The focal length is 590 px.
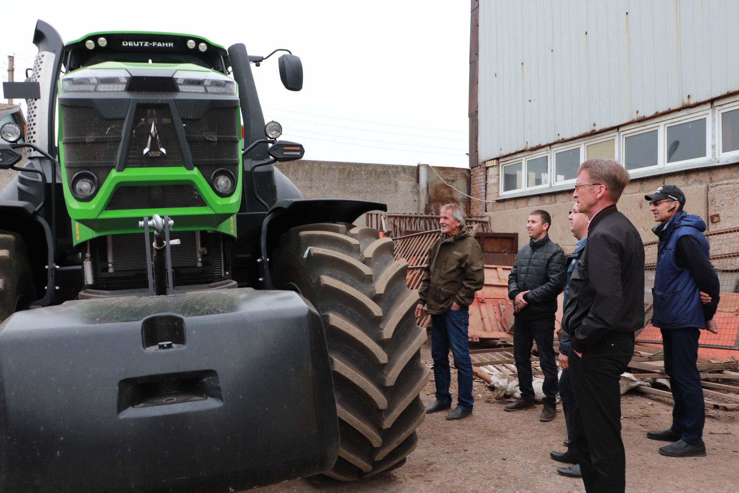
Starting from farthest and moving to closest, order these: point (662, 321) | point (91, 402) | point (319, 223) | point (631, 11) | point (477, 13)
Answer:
point (477, 13), point (631, 11), point (662, 321), point (319, 223), point (91, 402)

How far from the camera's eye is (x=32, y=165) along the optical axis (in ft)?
11.7

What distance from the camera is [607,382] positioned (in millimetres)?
2955

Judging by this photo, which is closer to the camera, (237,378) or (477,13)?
(237,378)

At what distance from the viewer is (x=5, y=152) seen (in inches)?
116

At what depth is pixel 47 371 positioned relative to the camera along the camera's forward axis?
6.31 feet

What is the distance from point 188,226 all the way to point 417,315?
4.96ft

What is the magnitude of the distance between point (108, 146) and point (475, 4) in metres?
11.5

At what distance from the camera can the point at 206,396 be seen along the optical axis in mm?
2047

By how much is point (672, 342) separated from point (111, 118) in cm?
398

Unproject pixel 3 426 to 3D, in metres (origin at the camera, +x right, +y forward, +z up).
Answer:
(-1.15, 1.86, -0.56)

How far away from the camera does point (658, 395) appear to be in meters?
5.47

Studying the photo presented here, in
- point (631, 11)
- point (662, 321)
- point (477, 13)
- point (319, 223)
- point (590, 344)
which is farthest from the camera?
point (477, 13)

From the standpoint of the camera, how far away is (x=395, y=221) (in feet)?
36.8

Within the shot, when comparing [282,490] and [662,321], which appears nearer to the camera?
[282,490]

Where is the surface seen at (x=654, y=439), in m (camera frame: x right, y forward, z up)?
(2.14, 4.45, -1.45)

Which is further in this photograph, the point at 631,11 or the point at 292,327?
the point at 631,11

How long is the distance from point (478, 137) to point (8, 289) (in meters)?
11.1

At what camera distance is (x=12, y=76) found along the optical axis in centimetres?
2730

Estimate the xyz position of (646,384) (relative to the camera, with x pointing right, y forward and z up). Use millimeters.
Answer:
(2681, 5742, -1332)

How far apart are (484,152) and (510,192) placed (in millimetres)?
1261

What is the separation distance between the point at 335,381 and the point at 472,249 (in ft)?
8.70

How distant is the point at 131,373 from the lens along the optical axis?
1.98 m
